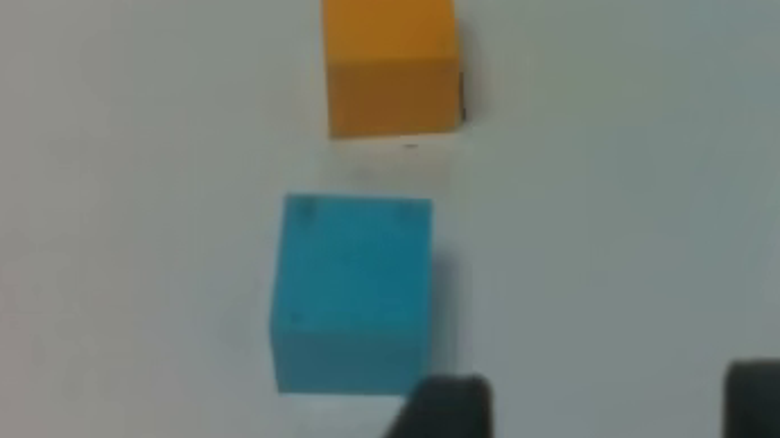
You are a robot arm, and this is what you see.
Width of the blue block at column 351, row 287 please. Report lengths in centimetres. Close to 4.0 centimetres.
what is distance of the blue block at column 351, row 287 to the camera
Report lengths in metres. Maybe 0.358 metres.
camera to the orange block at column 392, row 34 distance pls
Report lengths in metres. It's about 0.407 metres away.
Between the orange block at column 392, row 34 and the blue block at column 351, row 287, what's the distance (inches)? Looks like 3.3 inches.
